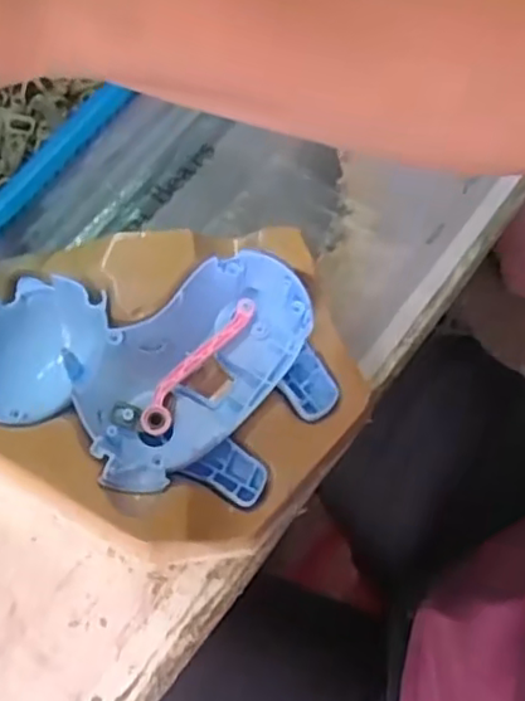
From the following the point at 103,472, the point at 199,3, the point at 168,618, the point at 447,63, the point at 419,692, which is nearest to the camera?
the point at 199,3

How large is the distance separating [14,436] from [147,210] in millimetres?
168

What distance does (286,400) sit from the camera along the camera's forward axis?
0.346 meters

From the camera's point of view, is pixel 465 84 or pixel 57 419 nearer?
pixel 465 84

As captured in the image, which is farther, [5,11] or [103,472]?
[103,472]

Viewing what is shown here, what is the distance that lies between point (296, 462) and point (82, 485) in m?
0.097

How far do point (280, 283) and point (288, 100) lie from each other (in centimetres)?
13.2

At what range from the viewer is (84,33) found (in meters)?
0.173

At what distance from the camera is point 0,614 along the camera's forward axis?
32.4 centimetres

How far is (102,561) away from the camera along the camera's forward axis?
13.24 inches

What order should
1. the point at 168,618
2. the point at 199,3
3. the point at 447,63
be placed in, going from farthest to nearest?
the point at 168,618 → the point at 447,63 → the point at 199,3

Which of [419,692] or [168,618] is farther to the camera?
[419,692]

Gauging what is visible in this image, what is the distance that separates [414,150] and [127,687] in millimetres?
254

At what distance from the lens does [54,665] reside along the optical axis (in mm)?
318

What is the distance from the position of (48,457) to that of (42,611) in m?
0.083

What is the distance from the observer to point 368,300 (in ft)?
1.335

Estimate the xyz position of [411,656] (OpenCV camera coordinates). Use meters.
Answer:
(0.081, 0.173, 0.417)

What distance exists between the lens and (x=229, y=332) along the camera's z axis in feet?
1.140

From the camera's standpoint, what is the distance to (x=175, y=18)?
18.7 cm

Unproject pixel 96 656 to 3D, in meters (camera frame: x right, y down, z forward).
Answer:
(-0.077, 0.139, 0.322)

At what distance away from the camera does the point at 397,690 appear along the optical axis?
16.50 inches

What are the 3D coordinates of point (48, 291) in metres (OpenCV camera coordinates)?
(-0.105, -0.028, 0.347)

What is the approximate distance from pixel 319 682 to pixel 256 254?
266mm
